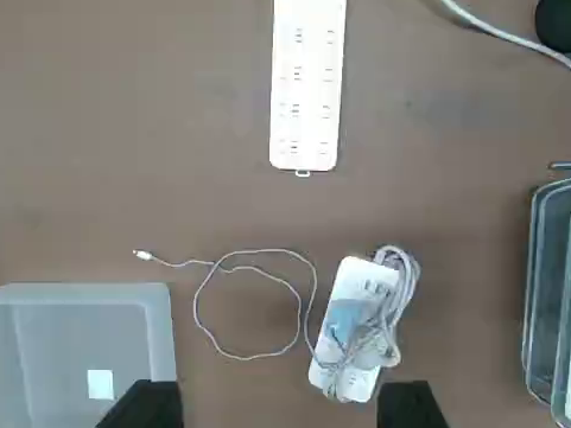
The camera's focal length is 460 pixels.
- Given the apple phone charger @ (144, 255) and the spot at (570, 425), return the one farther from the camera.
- The apple phone charger @ (144, 255).
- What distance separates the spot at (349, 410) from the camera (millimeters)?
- 624 mm.
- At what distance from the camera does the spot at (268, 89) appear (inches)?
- 22 in.
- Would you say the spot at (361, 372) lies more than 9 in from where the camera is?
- Yes.
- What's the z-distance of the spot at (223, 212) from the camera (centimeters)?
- 59 cm.
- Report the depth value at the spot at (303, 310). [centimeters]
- 61 cm.
